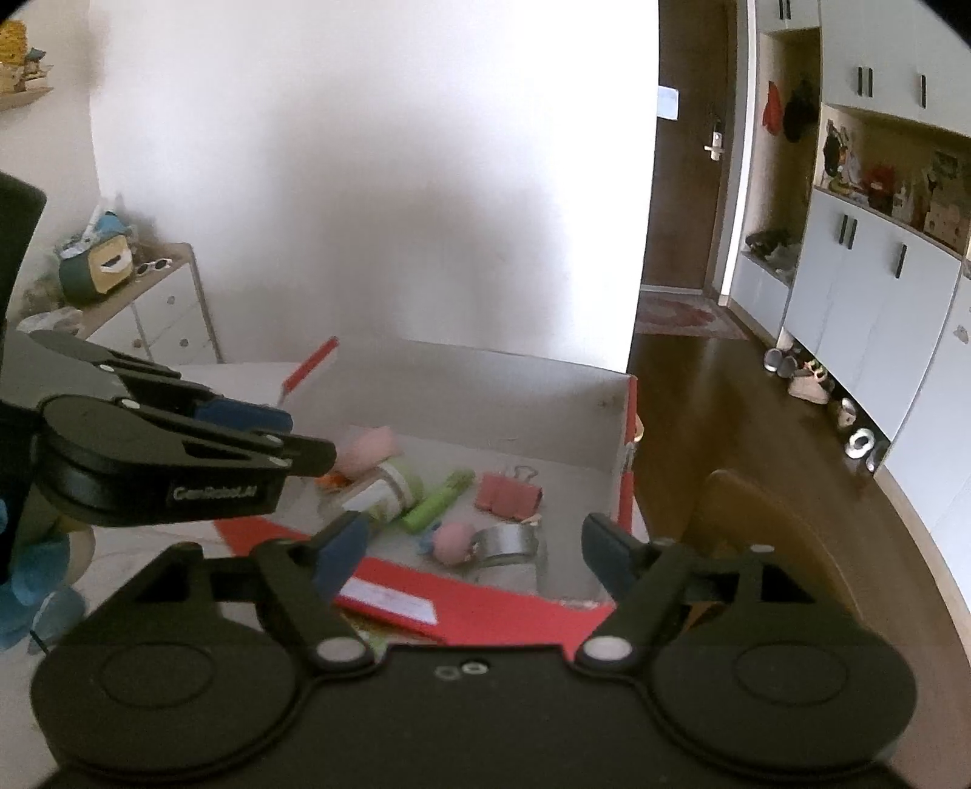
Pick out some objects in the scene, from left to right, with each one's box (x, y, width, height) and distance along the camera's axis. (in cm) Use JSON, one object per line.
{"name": "white drawer cabinet", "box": [88, 307, 62, 54], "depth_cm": 77.7}
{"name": "white drawer cabinet", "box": [134, 266, 65, 78], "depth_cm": 91.2}
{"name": "white drawer cabinet", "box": [149, 308, 62, 58], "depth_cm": 104.3}
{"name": "red and white box", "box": [218, 340, 428, 312], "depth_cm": 40.9}
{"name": "pink ball", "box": [334, 427, 67, 54], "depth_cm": 35.3}
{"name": "green marker", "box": [398, 469, 78, 64], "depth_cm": 35.4}
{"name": "pink ball", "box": [433, 522, 43, 45], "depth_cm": 30.8}
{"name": "red binder clip", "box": [475, 466, 68, 55], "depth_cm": 35.4}
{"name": "brown door", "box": [642, 0, 95, 290], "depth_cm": 212.0}
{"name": "brown chair", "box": [681, 470, 179, 149], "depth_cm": 36.1}
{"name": "white drawer cabinet", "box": [731, 254, 58, 84], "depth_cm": 213.6}
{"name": "shoe", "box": [763, 348, 22, 25], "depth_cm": 190.1}
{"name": "shoe", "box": [776, 355, 24, 24], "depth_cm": 181.7}
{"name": "shoe", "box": [788, 375, 42, 30], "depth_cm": 165.7}
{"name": "shoe", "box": [844, 428, 32, 32], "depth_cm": 134.1}

